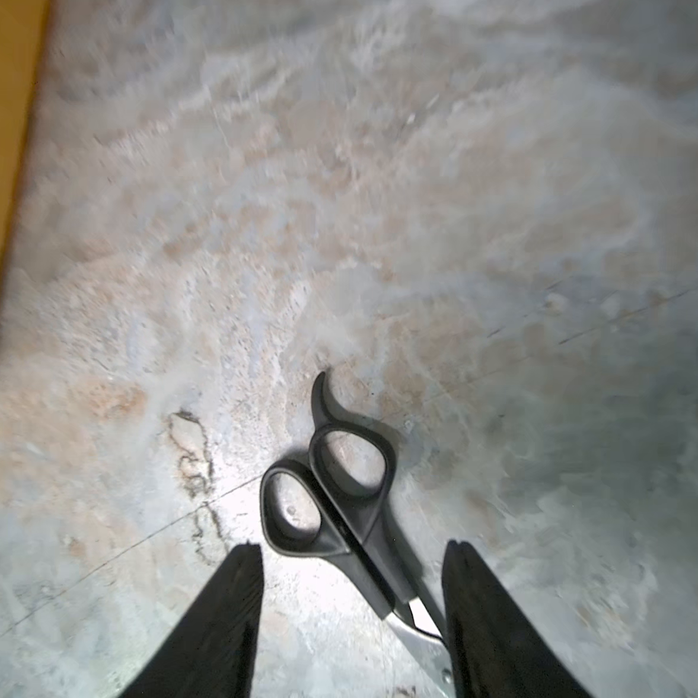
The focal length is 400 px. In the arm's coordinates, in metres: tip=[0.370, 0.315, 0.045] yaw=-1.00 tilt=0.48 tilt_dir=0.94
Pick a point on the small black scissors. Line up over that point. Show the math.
Small black scissors: at (332, 498)
Going straight down, the gripper lands at: (368, 493)
Error right in the image ≈ -0.013 m
Error up in the image ≈ -0.001 m
Image right, in the arm's axes = (cos(yaw), sin(yaw)) = (cos(-1.00), sin(-1.00)) = (0.540, -0.841)
Image up, in the arm's axes = (-sin(yaw), cos(yaw)) = (0.841, 0.540)
Move = error right · image right + error up · image up = -0.013 · (0.540, -0.841) + (-0.001) · (0.841, 0.540) = (-0.008, 0.010) m
Goal = tip + move = (0.370, 0.315) + (-0.008, 0.010) = (0.362, 0.325) m
Length of the move = √((-0.008)² + 0.010²) = 0.013 m
Lined up already (within 0.02 m)? 0.013 < 0.02, so yes
